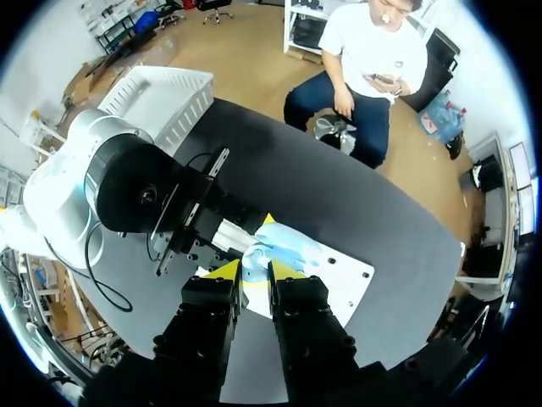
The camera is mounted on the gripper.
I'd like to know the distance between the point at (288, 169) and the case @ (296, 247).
Between the point at (288, 169) and the case @ (296, 247), the distance is 0.234 m.

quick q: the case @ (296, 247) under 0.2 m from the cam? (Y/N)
Y.

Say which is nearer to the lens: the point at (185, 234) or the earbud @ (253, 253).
When the point at (185, 234) and the earbud @ (253, 253) are compared by distance to the camera, the closer is the earbud @ (253, 253).

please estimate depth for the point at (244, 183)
The scene depth at the point at (244, 183) is 0.324 m.

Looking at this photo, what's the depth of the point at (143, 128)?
The distance from the camera to the point at (143, 128) is 0.367 m.

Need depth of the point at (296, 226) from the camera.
The point at (296, 226) is at a depth of 0.304 m.

